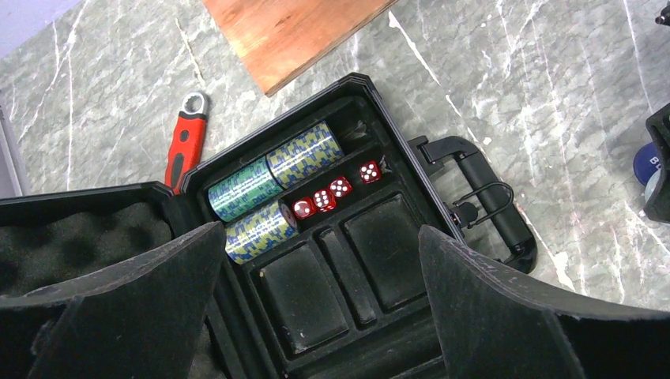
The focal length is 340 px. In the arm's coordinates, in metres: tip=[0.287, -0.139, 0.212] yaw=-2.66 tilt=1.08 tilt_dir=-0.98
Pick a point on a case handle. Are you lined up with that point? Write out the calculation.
Case handle: pixel (494, 193)
Going straight down, the gripper lands at: (367, 245)
Offset right in the image ≈ 0.114 m
Offset up in the image ≈ 0.046 m
Image right, in the arm's axes = (cos(yaw), sin(yaw)) = (cos(-2.66), sin(-2.66)) = (-0.886, -0.463)
Image up, in the arm's axes = (-sin(yaw), cos(yaw)) = (0.463, -0.886)
Move = offset right × image right + offset up × image up = 0.114 × (-0.886, -0.463) + 0.046 × (0.463, -0.886) = (-0.080, -0.094) m
Goal = tip + move = (0.287, -0.139) + (-0.080, -0.094) = (0.207, -0.233) m
Distance to move = √((-0.080)² + (-0.094)²) = 0.123 m
Lined up (within 0.02 m)? 0.123 ≥ 0.02, so no
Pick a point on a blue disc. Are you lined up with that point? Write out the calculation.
Blue disc: pixel (645, 161)
Going straight down, the gripper lands at: (367, 245)
Offset right in the image ≈ 0.245 m
Offset up in the image ≈ 0.073 m
Image right, in the arm's axes = (cos(yaw), sin(yaw)) = (cos(-2.66), sin(-2.66)) = (-0.886, -0.463)
Image up, in the arm's axes = (-sin(yaw), cos(yaw)) = (0.463, -0.886)
Move = offset right × image right + offset up × image up = 0.245 × (-0.886, -0.463) + 0.073 × (0.463, -0.886) = (-0.183, -0.178) m
Goal = tip + move = (0.287, -0.139) + (-0.183, -0.178) = (0.104, -0.317) m
Distance to move = √((-0.183)² + (-0.178)²) = 0.255 m
Lined up (within 0.02 m)? 0.255 ≥ 0.02, so no
